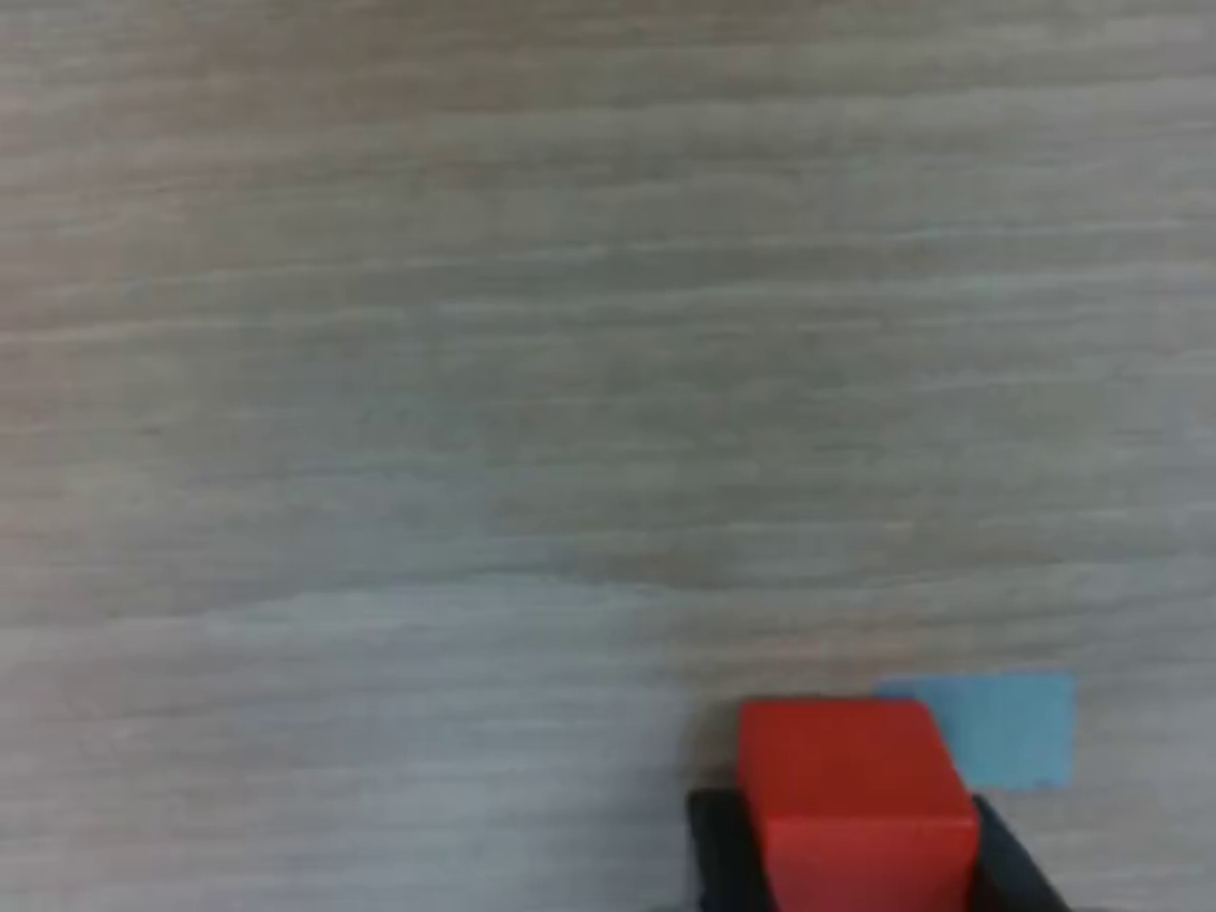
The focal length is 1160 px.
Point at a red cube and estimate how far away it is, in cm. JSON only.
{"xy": [863, 812], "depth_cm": 13.8}
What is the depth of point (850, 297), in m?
0.140
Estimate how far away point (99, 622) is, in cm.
16.1
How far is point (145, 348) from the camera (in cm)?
14.6
